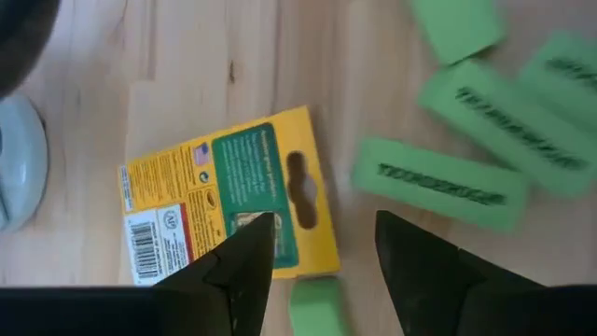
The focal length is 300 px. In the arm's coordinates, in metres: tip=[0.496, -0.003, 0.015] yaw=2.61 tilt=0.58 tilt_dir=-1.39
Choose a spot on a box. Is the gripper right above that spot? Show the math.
Box: at (224, 202)
Spot straight below the gripper: (345, 219)
Gap right in the picture ≈ -0.054 m
Gap up in the picture ≈ 0.008 m
Picture right, in the arm's axes = (cos(yaw), sin(yaw)) = (cos(2.61), sin(2.61)) = (-0.862, 0.507)
Picture up, in the arm's axes = (-sin(yaw), cos(yaw)) = (-0.507, -0.862)
Move = gap right × picture right + gap up × picture up = -0.054 × (-0.862, 0.507) + 0.008 × (-0.507, -0.862) = (0.042, -0.034) m
New position = tip + move = (0.496, -0.003) + (0.042, -0.034) = (0.538, -0.037) m
Length of the move = √(0.042² + (-0.034)²) = 0.054 m
Lined up (within 0.02 m)? 0.054 ≥ 0.02, so no
